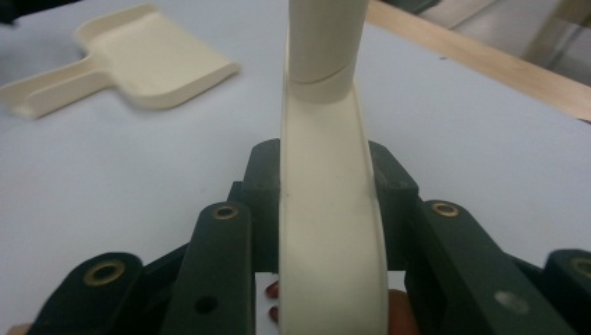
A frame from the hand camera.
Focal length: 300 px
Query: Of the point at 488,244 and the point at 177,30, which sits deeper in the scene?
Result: point at 177,30
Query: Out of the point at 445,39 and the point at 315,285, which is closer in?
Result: point at 315,285
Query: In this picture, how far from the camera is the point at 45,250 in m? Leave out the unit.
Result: 0.190
